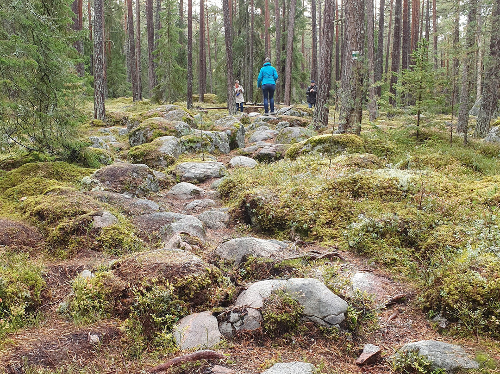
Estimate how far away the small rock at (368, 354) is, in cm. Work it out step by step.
Edge pixels: (357, 358), (380, 358)
True size ≈ 17.3 cm
Size in pixels = 380 - 357 = 23 px
Focal length ≈ 330 px
Depth = focal length × true size / size in pixels = 330 × 17.3 / 23 = 248.2 cm
